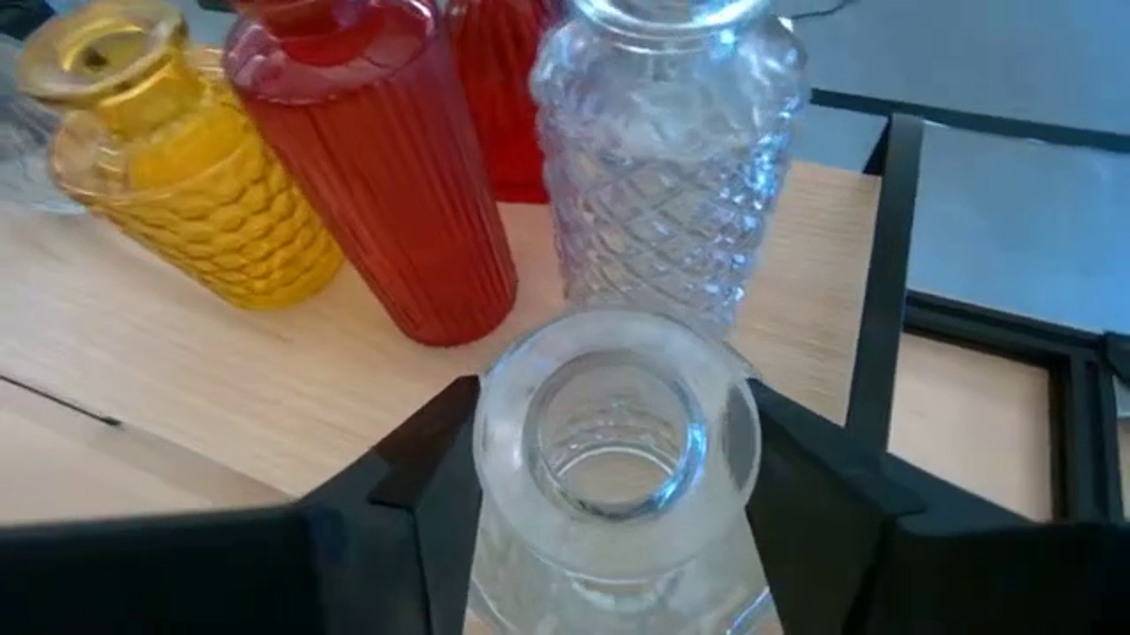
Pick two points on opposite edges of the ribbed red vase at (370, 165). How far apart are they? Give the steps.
Physical size: about 4.5 cm
Edge pixels: (307, 193), (470, 123)
Apparent size = sqrt((470 - 307)^2 + (193 - 123)^2) = 177 px
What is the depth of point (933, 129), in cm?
151.9
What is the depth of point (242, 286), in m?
0.214
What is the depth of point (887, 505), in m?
0.061
